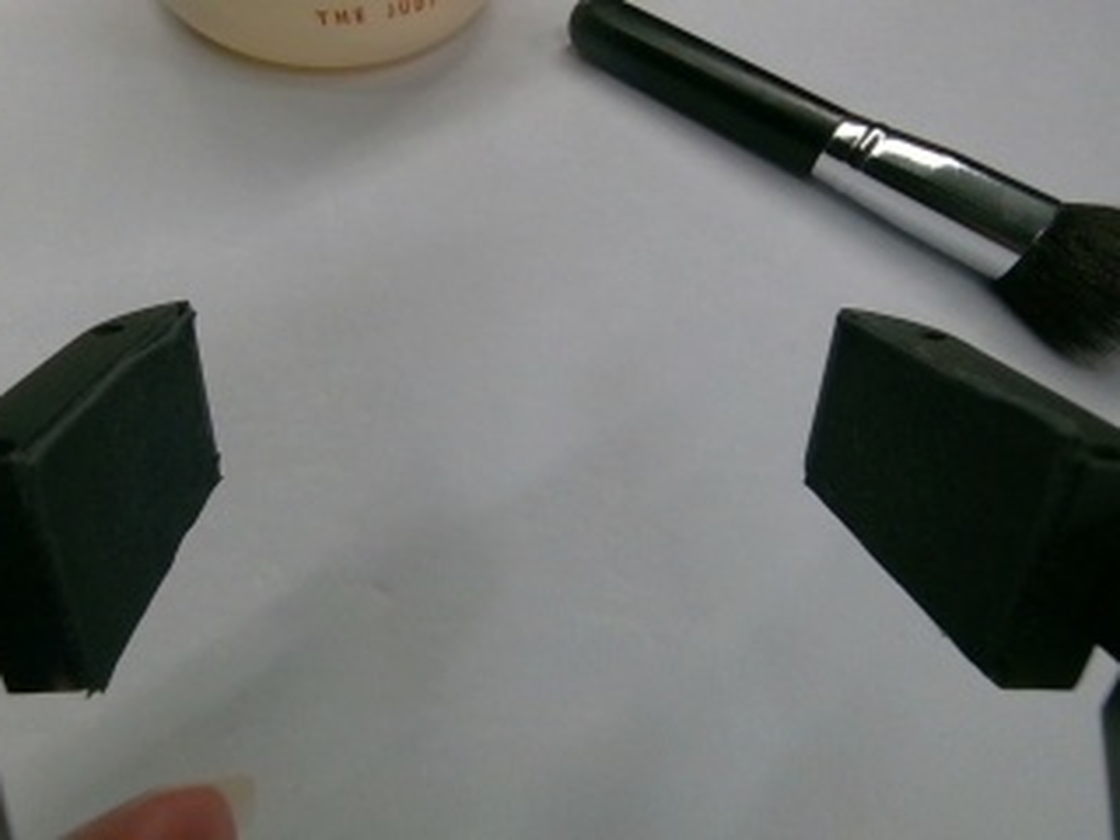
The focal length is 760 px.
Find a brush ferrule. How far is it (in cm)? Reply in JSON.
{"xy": [960, 204], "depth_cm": 17.4}
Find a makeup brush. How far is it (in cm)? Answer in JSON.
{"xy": [1100, 271], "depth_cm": 16.1}
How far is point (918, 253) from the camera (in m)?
0.189
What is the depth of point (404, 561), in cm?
13.9
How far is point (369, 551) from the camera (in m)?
0.139
